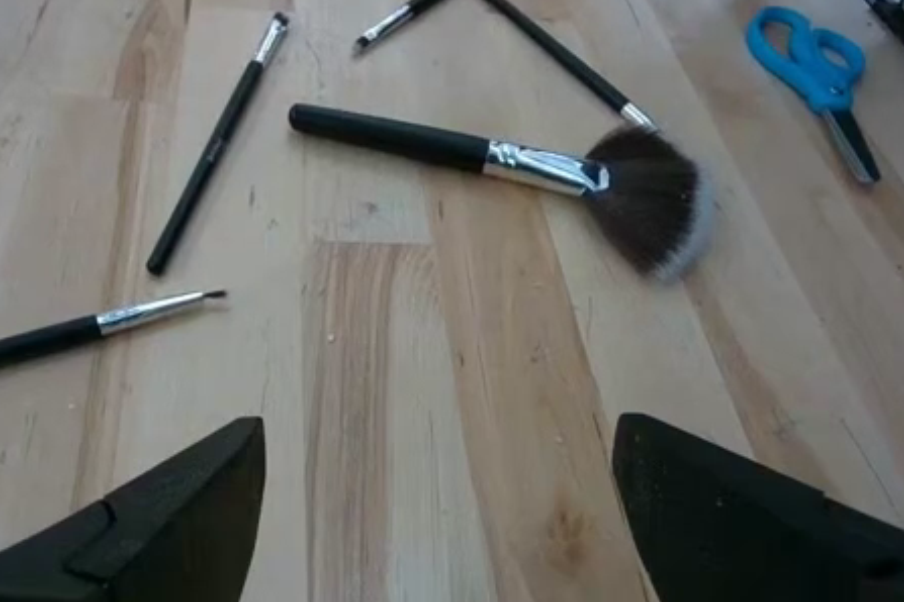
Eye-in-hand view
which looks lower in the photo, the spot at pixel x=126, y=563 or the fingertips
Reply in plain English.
In the photo, the spot at pixel x=126, y=563 appears lower than the fingertips.
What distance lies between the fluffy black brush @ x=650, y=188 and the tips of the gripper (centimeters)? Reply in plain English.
Distance is 15.4 cm.
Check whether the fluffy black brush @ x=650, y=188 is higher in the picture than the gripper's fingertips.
Yes.
